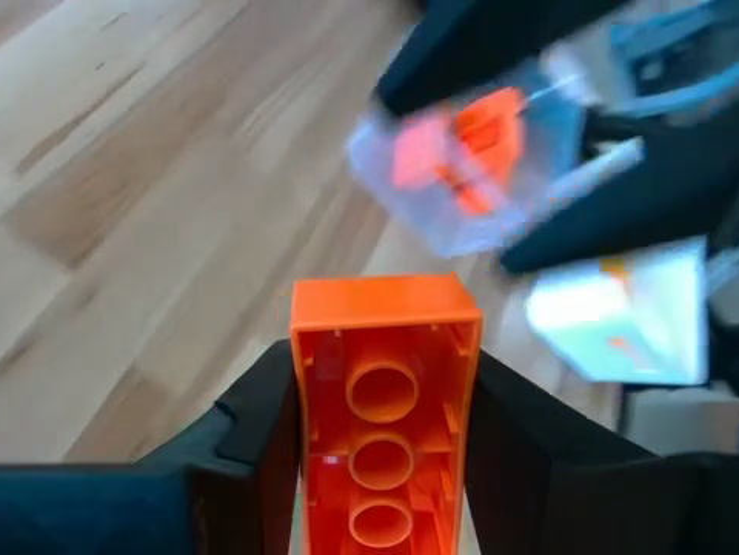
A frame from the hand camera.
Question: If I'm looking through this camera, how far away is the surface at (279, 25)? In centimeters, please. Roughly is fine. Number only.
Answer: 33

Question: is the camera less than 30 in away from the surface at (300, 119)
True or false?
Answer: True

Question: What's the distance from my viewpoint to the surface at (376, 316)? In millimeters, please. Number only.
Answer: 85

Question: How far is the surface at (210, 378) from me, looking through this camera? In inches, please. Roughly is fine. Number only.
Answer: 10

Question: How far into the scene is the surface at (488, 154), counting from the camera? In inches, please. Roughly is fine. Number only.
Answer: 15

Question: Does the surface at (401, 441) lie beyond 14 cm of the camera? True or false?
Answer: False

